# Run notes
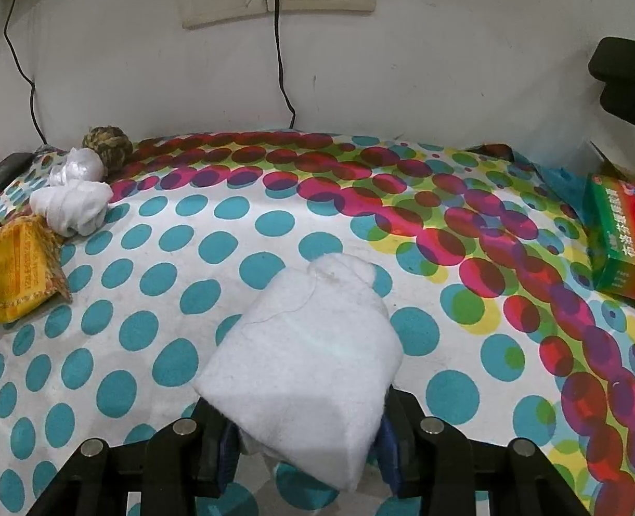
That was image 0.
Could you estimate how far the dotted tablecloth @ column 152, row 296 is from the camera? 15.9 cm
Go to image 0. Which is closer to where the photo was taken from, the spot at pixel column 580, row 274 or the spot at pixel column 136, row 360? the spot at pixel column 136, row 360
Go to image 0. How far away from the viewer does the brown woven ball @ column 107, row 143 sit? 23.5 cm
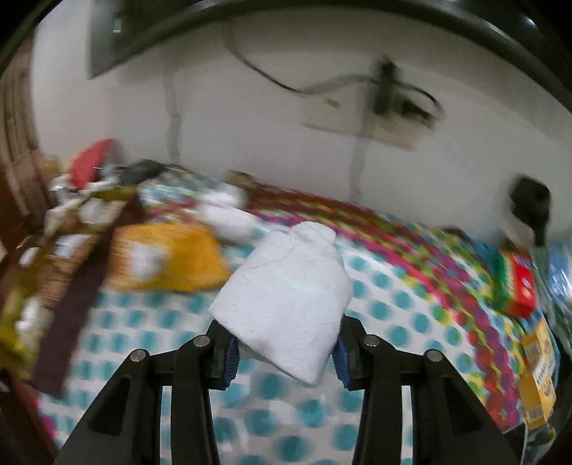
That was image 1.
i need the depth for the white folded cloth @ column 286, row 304 9.1 cm
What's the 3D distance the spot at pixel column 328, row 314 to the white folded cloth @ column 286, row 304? 1.9 cm
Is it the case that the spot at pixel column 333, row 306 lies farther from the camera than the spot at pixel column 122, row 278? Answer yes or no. no
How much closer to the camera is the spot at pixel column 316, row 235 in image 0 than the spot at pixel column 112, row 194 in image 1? 11.7 cm
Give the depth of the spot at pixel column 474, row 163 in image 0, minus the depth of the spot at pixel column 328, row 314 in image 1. 15.3 cm
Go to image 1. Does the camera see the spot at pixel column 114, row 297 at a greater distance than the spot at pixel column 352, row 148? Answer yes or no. no
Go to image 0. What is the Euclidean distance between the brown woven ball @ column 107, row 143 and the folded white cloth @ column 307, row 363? 28.0 cm
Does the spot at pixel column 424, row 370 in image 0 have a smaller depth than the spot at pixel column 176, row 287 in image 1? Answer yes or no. yes
